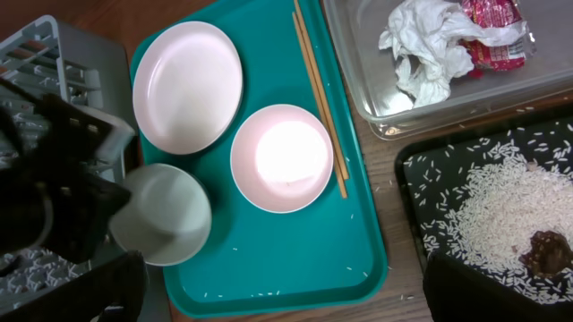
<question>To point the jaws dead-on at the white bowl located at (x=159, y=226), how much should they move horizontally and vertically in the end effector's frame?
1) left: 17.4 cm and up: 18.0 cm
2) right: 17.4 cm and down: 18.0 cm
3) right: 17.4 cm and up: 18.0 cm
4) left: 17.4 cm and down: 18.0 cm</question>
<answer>4</answer>
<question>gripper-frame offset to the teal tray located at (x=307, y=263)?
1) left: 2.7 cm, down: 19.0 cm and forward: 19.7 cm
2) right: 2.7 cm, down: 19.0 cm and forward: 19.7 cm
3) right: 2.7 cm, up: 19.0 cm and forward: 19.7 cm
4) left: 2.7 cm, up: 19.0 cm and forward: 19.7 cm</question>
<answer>2</answer>
